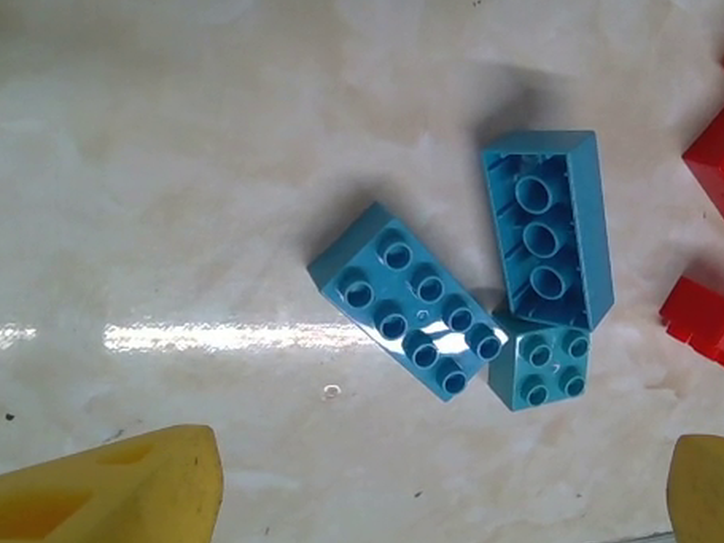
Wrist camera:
How far away from the fingertips is the blue brick at column 376, row 274 in inches? No need to be exact.
About 4 inches.
